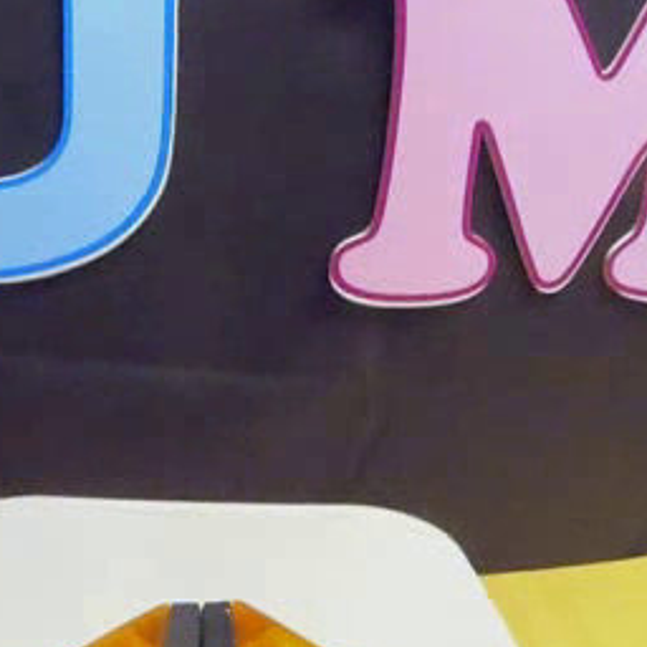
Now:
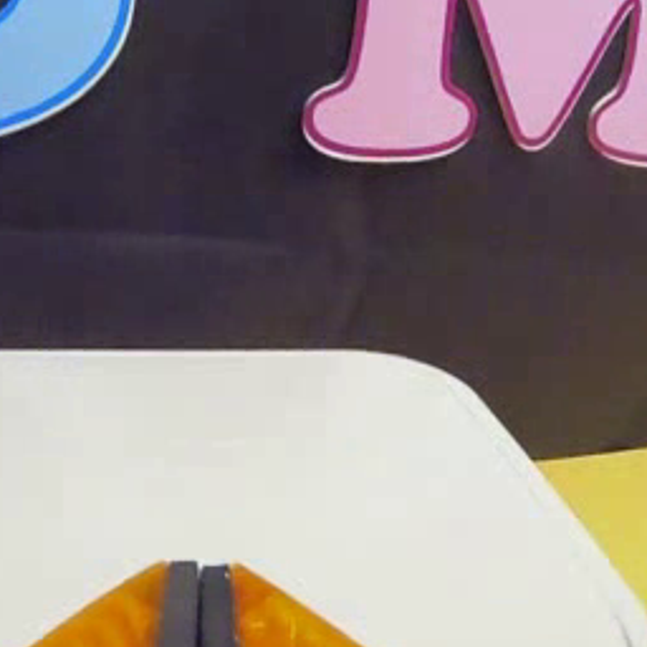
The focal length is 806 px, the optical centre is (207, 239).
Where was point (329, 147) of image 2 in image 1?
[354, 294]
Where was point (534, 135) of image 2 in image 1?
[551, 278]
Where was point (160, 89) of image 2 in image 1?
[196, 231]
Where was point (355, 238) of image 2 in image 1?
[378, 374]
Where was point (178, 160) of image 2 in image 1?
[211, 298]
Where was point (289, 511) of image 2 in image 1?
out of view
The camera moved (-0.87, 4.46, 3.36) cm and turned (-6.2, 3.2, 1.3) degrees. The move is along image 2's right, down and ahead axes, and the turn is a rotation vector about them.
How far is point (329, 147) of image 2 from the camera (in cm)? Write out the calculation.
In image 1: (354, 294)
Lens distortion: too large to triangulate
Depth by eye: about 52.5 cm
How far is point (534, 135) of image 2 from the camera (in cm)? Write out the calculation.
In image 1: (551, 278)
Lens distortion: too large to triangulate
Depth by eye: about 52.8 cm
